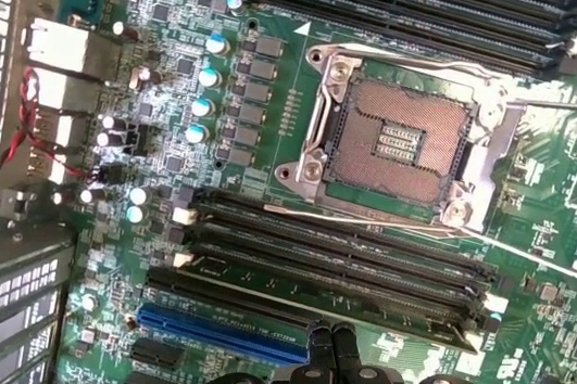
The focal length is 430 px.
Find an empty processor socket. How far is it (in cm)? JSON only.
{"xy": [397, 137], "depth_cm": 19.7}
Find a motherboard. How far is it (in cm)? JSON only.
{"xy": [562, 308], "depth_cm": 20.6}
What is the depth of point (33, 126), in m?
0.191
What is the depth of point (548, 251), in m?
0.202
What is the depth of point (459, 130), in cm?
19.3
